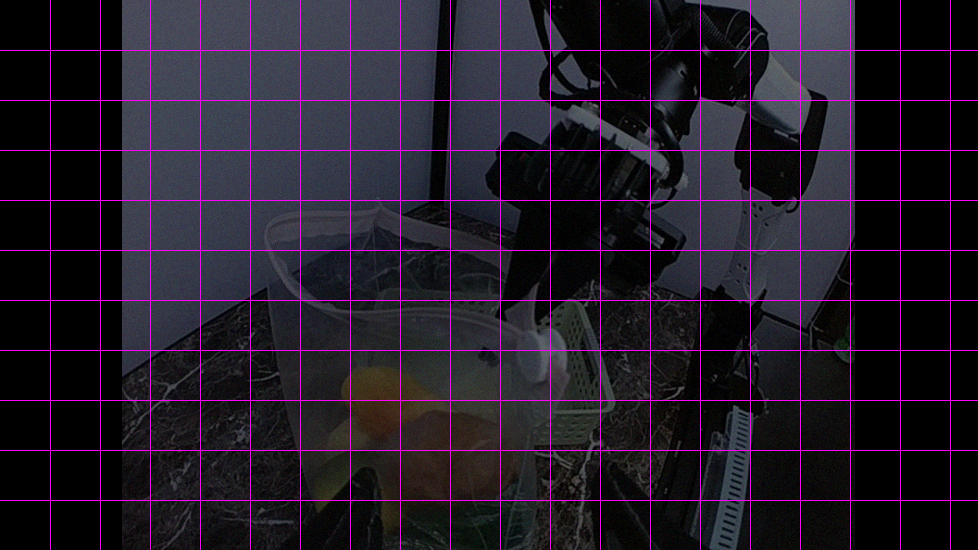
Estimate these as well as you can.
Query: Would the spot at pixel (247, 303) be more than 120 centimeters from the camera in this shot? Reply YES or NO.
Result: NO.
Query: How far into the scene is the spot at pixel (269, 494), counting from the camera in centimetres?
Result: 35.1
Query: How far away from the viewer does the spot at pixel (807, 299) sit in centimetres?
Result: 65.6
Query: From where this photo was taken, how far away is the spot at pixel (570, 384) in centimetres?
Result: 53.2
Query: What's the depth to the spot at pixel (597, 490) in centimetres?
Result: 8.0
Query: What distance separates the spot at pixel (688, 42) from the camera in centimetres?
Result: 17.6
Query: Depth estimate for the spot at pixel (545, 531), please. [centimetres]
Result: 35.5
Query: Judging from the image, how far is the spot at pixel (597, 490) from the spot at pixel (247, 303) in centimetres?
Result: 69.6
